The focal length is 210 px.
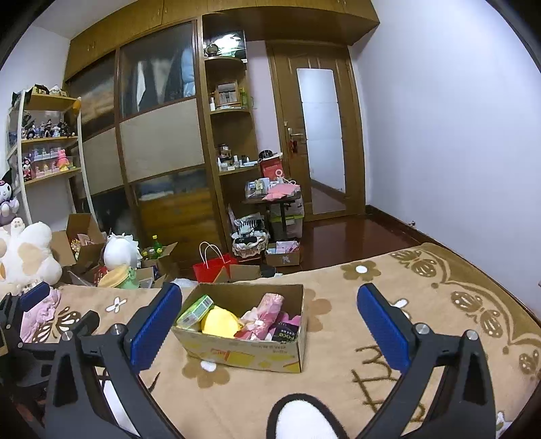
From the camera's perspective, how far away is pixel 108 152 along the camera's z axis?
119.6cm

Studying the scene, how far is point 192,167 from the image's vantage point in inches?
52.71

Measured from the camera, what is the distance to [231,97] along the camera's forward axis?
1.388 m

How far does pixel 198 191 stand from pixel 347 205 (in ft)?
5.179

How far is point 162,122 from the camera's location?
1.196m

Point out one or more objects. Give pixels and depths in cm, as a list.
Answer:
- open cardboard box [250, 351]: 29.8 cm
- yellow sponge [219, 322]: 35.8 cm
- green tissue pack [195, 310]: 34.6 cm

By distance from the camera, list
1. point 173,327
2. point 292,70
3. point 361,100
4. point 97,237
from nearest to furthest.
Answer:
point 173,327
point 97,237
point 292,70
point 361,100

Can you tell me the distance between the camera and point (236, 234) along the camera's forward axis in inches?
61.29

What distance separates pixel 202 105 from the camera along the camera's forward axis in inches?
46.21

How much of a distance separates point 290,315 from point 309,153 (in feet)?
6.146

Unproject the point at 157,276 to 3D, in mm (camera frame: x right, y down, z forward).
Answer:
(-642, 297, 1048)

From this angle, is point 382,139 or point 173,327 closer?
point 173,327

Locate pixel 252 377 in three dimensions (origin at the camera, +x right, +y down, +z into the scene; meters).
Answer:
(-0.032, 0.288, 0.314)

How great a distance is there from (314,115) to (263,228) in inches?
49.62

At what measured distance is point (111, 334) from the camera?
0.056 m

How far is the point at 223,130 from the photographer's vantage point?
4.894ft

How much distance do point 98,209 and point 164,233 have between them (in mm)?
723

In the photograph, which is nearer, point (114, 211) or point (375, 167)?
point (114, 211)
